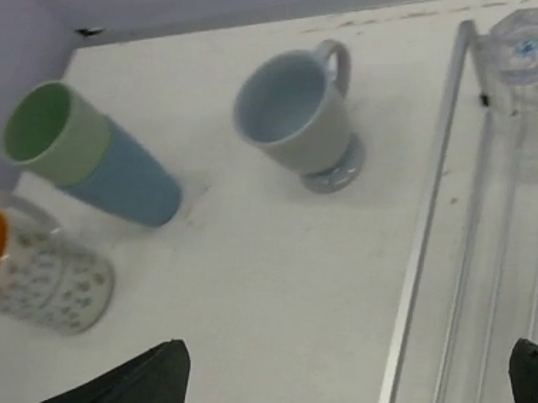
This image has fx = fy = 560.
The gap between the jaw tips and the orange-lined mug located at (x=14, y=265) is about 42.0 cm.
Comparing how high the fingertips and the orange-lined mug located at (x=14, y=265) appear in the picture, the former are lower.
